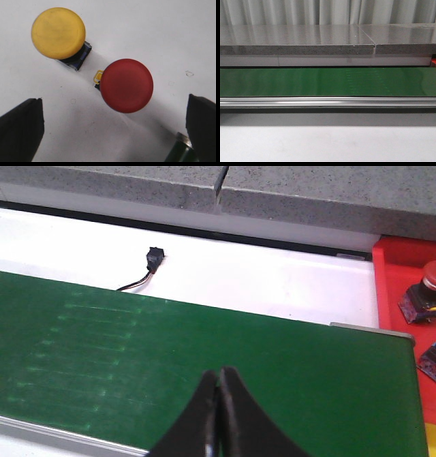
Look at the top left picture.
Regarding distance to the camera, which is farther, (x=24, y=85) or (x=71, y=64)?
(x=24, y=85)

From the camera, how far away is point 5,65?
21.9 cm

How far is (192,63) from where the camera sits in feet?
0.760

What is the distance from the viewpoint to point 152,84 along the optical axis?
153 mm

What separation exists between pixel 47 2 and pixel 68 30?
0.324ft

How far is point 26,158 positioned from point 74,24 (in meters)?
0.094

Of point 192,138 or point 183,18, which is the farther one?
point 183,18

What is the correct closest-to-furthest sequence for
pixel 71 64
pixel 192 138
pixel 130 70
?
1. pixel 192 138
2. pixel 130 70
3. pixel 71 64

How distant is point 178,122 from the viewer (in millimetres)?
225

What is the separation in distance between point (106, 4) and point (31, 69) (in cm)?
10.6

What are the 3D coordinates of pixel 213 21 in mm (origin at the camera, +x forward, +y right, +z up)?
(238, 121, 68)

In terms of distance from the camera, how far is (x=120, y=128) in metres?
0.221

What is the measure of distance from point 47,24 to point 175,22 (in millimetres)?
150

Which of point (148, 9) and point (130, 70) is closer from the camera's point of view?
point (130, 70)

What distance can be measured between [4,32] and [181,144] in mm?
198

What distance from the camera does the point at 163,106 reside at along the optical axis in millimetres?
225

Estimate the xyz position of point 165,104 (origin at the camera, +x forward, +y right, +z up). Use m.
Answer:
(0.226, 0.061, -0.025)

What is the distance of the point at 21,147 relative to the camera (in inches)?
3.37

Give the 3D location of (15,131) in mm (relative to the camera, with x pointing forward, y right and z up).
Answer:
(81, -33, -18)

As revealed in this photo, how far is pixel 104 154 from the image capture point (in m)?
0.218

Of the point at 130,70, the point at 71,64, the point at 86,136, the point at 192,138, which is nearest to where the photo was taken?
the point at 192,138

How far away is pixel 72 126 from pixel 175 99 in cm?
10.9

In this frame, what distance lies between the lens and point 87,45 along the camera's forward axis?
201 millimetres
